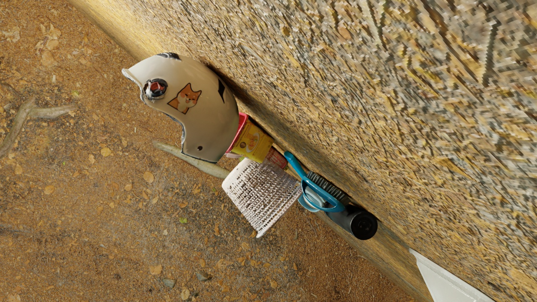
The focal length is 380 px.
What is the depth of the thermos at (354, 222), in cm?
102.7
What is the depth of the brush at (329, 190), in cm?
96.9
